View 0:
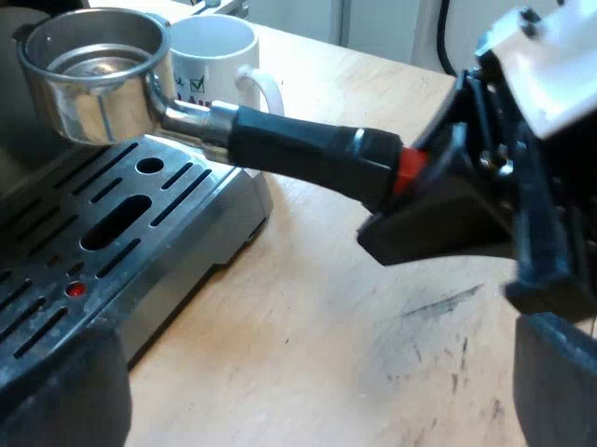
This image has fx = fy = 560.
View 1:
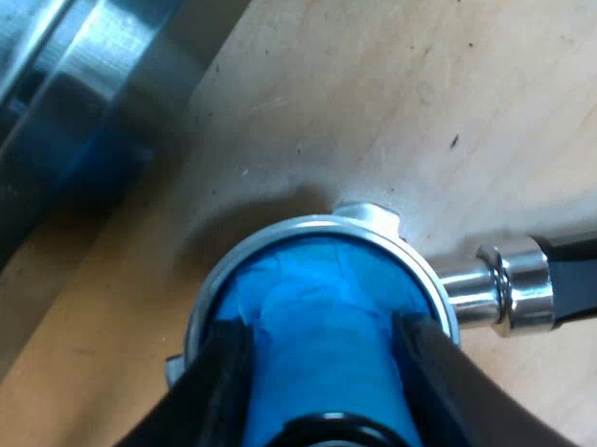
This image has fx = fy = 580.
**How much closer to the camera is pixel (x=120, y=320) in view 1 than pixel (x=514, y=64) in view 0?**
3.7 cm.

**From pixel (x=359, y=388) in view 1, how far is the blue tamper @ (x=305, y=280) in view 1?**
3.4 cm.

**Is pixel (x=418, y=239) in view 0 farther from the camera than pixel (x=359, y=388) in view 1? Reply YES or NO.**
YES.

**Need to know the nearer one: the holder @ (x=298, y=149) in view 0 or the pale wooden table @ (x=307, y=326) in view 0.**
The holder.

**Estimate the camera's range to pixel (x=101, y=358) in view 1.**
14.1 cm.

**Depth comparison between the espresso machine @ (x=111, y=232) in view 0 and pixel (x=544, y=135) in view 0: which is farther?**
The espresso machine @ (x=111, y=232) in view 0.

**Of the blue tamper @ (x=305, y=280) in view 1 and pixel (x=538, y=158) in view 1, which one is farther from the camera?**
Pixel (x=538, y=158) in view 1.

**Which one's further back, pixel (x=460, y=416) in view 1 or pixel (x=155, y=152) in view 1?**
Pixel (x=155, y=152) in view 1.

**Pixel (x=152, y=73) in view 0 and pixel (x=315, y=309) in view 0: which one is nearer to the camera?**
Pixel (x=152, y=73) in view 0.

